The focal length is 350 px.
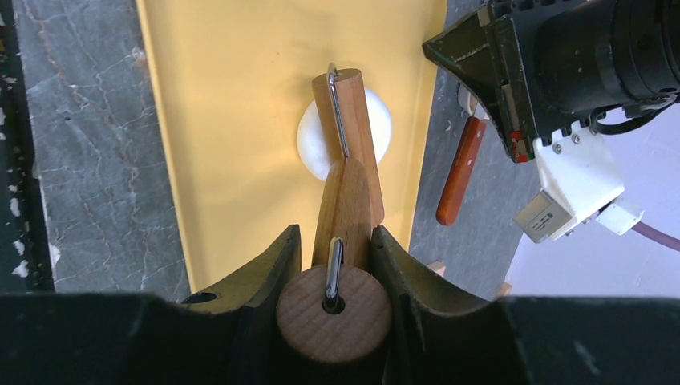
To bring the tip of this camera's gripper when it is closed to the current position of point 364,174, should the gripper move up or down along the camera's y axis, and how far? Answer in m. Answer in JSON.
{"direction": "up", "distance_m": 0.027}

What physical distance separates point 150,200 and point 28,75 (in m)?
0.077

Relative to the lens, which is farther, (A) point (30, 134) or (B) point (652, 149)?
(B) point (652, 149)

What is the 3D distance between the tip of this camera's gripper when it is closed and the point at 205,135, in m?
0.103

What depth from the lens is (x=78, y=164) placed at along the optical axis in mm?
167

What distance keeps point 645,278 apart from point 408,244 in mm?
464

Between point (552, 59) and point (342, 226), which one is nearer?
point (342, 226)

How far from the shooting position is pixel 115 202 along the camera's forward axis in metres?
0.184

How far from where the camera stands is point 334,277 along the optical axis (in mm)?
92

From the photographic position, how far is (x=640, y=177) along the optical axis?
1.818ft

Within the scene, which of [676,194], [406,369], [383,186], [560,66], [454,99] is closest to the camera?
[406,369]

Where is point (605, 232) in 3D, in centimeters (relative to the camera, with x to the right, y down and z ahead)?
(46.3, 6.7, 59.4)

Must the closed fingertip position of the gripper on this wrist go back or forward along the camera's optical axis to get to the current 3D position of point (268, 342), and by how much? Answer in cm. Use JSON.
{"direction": "back", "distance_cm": 6.8}

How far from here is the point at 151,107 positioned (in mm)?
178

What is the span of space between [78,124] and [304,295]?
14.6cm

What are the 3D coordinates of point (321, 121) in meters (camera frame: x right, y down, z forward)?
(-0.009, -0.041, 0.198)

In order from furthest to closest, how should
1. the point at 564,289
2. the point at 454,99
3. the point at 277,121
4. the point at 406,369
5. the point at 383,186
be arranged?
the point at 564,289 > the point at 454,99 > the point at 383,186 > the point at 277,121 > the point at 406,369

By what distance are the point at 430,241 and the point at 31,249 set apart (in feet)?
1.226

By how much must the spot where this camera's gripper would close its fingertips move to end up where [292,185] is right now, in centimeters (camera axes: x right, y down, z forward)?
(-3.2, -2.3, 10.6)

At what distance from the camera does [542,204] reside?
21.4 centimetres

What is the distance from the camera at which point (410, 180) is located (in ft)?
1.131

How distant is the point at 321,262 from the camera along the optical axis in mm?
123

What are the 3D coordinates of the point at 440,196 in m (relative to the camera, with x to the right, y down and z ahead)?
(0.120, 0.003, 0.405)

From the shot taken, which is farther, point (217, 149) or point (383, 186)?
point (383, 186)

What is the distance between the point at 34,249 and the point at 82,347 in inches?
7.34

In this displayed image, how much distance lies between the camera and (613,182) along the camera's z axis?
0.205 metres

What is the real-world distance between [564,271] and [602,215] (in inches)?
20.71
